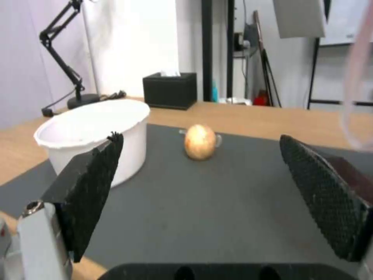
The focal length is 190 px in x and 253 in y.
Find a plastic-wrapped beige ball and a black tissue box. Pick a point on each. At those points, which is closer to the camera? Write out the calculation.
Plastic-wrapped beige ball: at (199, 142), depth ≈ 42.9 cm
Black tissue box: at (170, 91), depth ≈ 75.1 cm
Comparison: 42.9 < 75.1
Closer to the camera: plastic-wrapped beige ball
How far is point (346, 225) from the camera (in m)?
0.073
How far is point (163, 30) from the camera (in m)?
0.828
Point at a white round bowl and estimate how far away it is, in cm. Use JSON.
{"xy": [93, 128], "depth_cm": 50.2}
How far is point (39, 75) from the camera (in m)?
1.068
